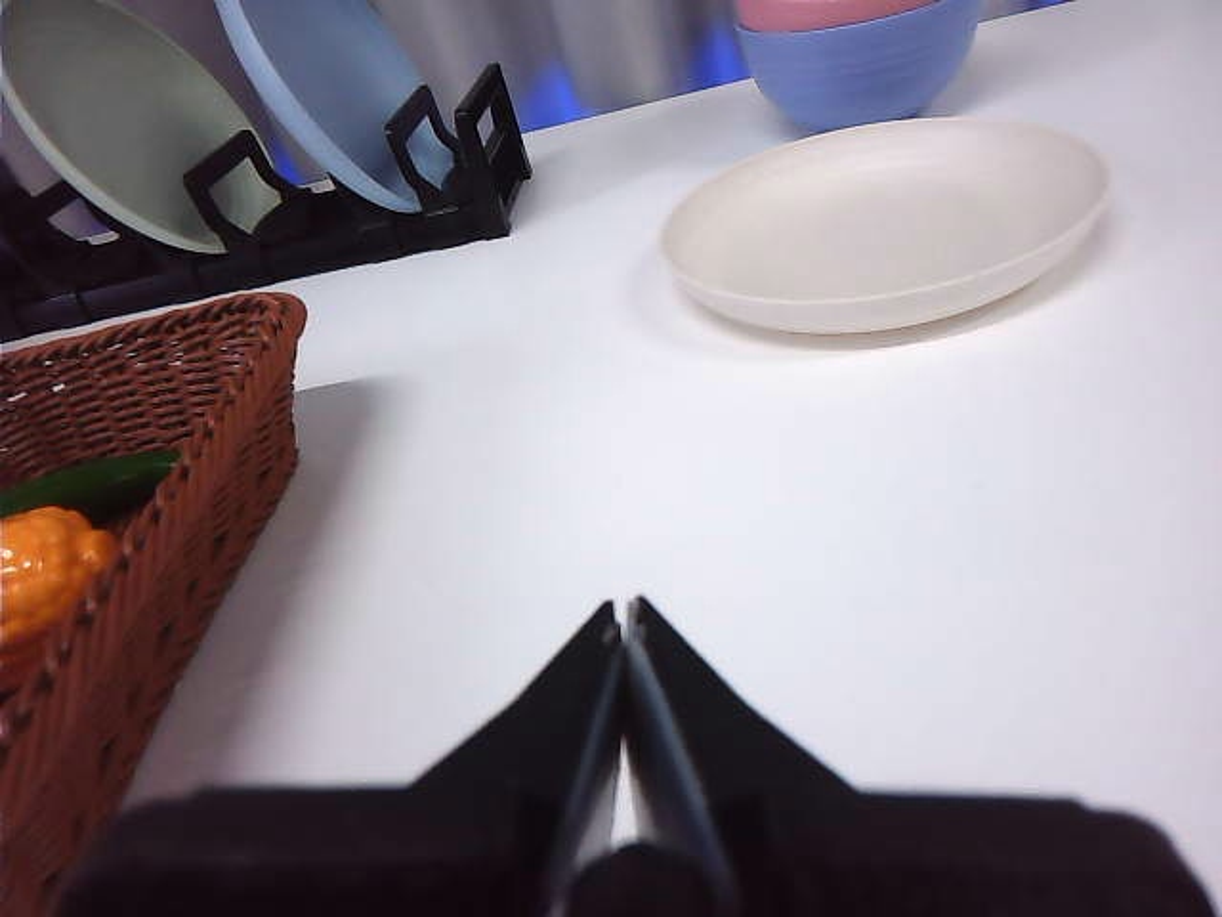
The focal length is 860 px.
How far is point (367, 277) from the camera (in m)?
0.558
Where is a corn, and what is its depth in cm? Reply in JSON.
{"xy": [44, 562], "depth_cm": 26.5}
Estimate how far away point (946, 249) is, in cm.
40.2
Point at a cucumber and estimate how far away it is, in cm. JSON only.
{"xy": [86, 482], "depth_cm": 34.0}
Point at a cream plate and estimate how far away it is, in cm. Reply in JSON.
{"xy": [886, 222], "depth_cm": 43.8}
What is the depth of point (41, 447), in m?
0.401
